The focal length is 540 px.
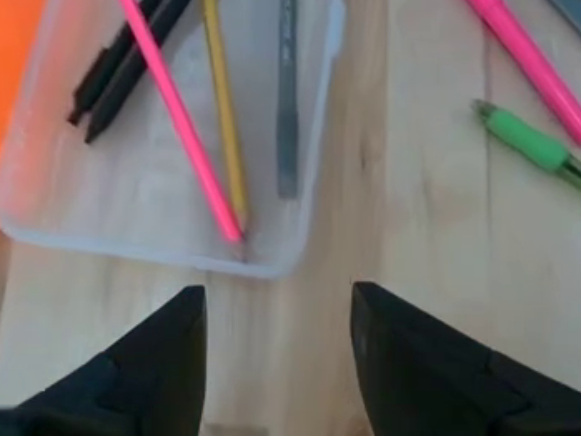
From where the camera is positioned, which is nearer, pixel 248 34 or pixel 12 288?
pixel 12 288

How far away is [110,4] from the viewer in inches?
10.69

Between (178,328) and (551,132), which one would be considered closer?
(178,328)

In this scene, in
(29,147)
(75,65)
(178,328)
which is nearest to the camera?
(178,328)

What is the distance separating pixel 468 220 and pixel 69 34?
0.204 m

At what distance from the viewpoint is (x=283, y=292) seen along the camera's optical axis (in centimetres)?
23.8

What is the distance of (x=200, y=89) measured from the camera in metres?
0.261

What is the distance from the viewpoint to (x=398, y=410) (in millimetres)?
86

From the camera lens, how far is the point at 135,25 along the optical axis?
247 mm

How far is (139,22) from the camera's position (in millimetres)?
247

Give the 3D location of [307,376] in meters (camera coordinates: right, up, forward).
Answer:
(0.006, -0.067, 0.228)

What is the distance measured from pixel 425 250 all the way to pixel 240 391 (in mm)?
99

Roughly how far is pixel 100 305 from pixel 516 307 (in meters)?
0.180

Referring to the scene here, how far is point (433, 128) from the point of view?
253mm

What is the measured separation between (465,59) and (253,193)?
0.118m

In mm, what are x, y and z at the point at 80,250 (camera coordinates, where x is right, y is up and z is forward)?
(-91, -14, 227)

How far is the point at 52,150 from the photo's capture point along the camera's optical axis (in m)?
0.245

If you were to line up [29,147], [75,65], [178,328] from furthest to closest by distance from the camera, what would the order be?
[75,65], [29,147], [178,328]

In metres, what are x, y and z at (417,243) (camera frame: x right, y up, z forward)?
(0.054, -0.011, 0.240)

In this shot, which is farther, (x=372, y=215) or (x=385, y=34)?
(x=385, y=34)

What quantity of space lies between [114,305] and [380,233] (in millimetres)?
124

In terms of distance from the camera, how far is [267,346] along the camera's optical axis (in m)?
0.232

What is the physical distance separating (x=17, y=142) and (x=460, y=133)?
197 millimetres
